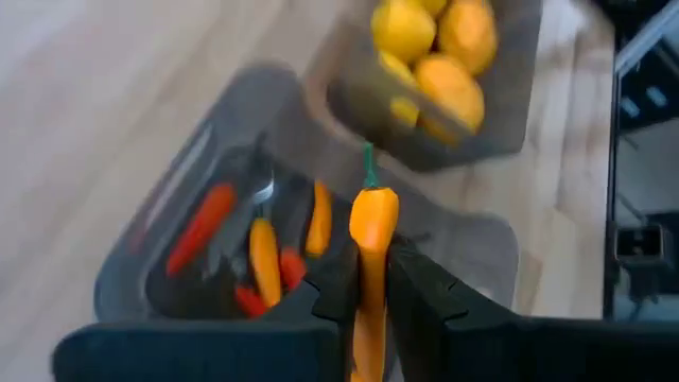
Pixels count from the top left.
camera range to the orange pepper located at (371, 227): 10.1 cm
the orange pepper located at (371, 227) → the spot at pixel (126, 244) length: 16.0 cm
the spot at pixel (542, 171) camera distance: 39.1 cm
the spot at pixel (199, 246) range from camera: 20.4 cm
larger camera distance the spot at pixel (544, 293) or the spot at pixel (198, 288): the spot at pixel (544, 293)
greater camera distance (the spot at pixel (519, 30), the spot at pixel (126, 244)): the spot at pixel (519, 30)
